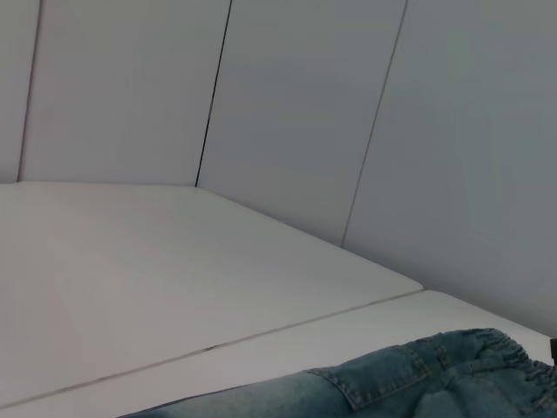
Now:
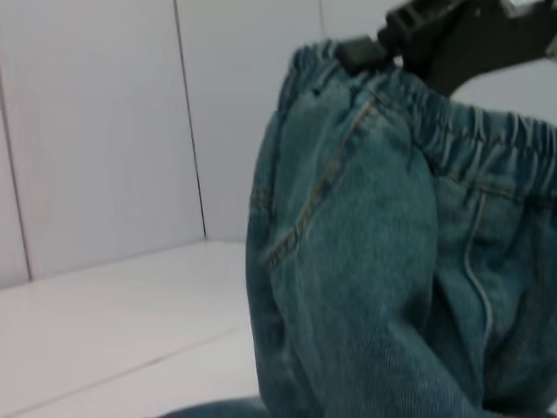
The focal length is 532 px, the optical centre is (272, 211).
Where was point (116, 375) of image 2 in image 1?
[179, 354]
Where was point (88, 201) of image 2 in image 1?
[99, 111]
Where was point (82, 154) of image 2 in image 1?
[109, 60]
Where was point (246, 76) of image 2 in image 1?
[301, 39]
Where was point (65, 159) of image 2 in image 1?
[90, 60]
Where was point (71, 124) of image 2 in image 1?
[108, 25]
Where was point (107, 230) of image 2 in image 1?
[108, 147]
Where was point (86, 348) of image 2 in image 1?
[127, 302]
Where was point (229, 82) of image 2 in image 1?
[279, 37]
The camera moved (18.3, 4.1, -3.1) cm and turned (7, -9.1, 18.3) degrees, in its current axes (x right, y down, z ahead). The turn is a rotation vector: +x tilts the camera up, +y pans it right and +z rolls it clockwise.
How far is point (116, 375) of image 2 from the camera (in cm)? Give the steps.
Same point in image 1: (179, 354)
Lens distortion: small
Without the rotation = (179, 354) rotated by (-7, 9.1, -18.3) degrees = (323, 434)
Parallax in x = 323 - 116 = 207 px
Pixels from centre = 323 - 272 = 51 px
Depth = (focal length · move right - pixels from centre · move ahead) / parallax = (532 · 18.3 - 51 · (-3.1)) / 207 = (9735.6 - (-158.1)) / 207 = 9893.7 / 207 = 47.8 cm
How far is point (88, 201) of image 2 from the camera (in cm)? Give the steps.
Same point in image 1: (99, 111)
Lens distortion: small
Without the rotation = (99, 111) rotated by (-7, 9.1, -18.3) degrees = (177, 222)
Parallax in x = 177 - 88 = 89 px
Pixels from centre = 177 - 272 = -95 px
Depth = (focal length · move right - pixels from centre · move ahead) / parallax = (532 · 18.3 - (-95) · (-3.1)) / 89 = (9735.6 - 294.5) / 89 = 9441.1 / 89 = 106.1 cm
